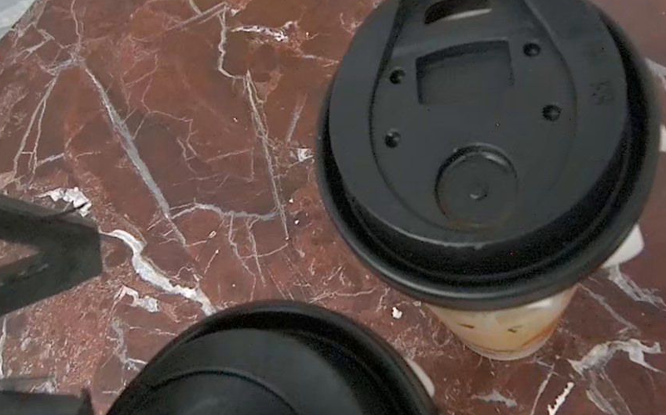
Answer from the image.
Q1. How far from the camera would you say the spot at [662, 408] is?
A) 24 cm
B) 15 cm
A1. A)

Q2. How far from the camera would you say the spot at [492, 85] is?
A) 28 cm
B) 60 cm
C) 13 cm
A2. C)

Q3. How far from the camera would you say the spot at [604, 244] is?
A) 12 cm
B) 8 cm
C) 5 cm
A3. A)

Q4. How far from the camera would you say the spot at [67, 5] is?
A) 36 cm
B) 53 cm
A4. B)

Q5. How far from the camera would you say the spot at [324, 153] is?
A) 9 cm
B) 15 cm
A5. B)

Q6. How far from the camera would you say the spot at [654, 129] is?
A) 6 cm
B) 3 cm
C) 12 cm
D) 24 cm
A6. C)

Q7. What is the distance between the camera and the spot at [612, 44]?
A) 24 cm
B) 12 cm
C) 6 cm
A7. B)

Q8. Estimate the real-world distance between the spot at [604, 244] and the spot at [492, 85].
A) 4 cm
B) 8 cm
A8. A)

